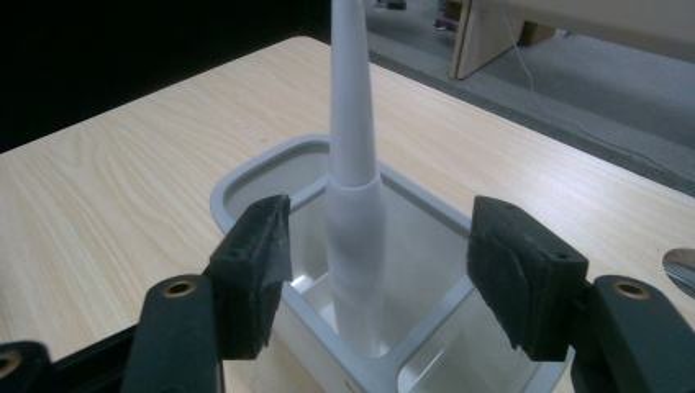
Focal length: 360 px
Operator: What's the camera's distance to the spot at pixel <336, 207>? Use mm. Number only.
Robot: 116
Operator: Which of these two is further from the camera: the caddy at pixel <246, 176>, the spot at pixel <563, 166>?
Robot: spot at pixel <563, 166>
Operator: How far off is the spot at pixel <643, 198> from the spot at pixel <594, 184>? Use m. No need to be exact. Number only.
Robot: 0.04
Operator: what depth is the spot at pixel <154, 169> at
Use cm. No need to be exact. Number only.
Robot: 34
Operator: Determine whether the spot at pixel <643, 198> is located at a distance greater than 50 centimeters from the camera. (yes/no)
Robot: No
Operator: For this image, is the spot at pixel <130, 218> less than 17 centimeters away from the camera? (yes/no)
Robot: No
